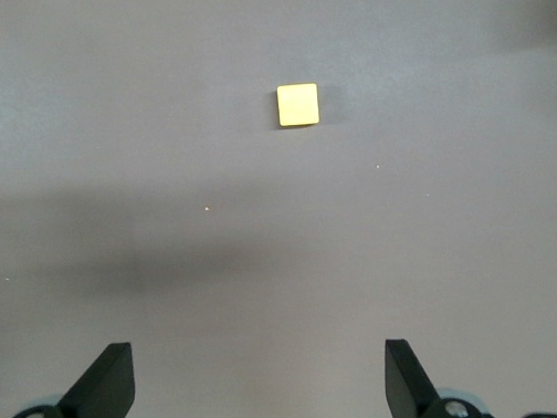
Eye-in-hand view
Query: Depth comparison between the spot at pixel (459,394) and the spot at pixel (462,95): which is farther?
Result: The spot at pixel (459,394).
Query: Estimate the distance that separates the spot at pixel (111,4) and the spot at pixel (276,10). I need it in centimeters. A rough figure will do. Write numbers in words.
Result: Twenty-two centimetres.
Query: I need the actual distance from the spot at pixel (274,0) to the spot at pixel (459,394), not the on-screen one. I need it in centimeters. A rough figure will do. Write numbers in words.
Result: Sixty-three centimetres.
